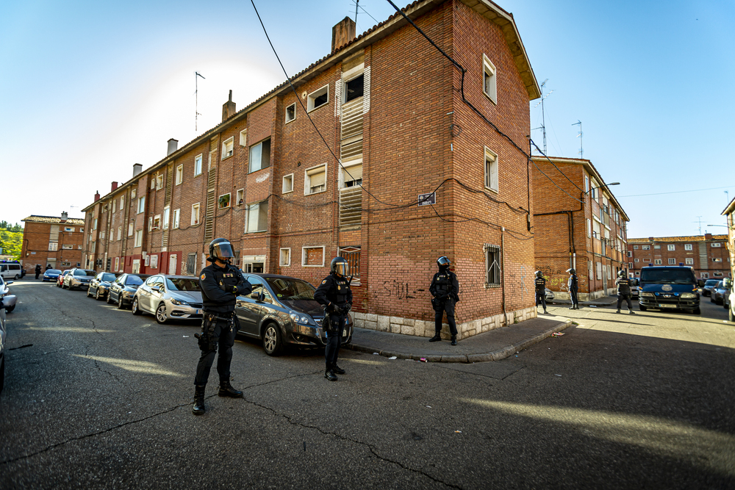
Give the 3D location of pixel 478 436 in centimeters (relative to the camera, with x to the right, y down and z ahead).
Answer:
(106, 183, 319)

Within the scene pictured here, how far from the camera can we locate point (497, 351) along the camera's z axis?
262 inches

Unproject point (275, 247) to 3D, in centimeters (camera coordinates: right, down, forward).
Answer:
(-379, 12, 1368)

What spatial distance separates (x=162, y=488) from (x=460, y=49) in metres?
10.5

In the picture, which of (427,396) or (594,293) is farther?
(594,293)

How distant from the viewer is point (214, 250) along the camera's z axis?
420 cm

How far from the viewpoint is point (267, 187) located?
557 inches

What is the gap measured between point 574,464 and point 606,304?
20675mm

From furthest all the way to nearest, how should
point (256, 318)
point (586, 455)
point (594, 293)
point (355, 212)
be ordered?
point (594, 293)
point (355, 212)
point (256, 318)
point (586, 455)

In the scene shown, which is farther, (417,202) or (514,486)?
(417,202)

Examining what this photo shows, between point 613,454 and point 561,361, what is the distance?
12.4 ft

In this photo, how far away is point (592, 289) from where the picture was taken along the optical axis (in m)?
23.2

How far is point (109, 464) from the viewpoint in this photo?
8.39 ft

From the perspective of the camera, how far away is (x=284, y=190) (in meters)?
13.8

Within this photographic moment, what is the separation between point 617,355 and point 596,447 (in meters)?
4.77

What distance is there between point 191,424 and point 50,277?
4581 cm

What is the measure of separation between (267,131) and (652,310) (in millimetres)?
19945

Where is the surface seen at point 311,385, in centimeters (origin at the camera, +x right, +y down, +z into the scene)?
(-78, 194, 459)

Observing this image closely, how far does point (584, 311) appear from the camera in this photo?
1588 centimetres

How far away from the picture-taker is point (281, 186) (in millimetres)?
14008

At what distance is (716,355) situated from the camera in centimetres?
651

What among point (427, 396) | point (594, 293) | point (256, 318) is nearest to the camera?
point (427, 396)
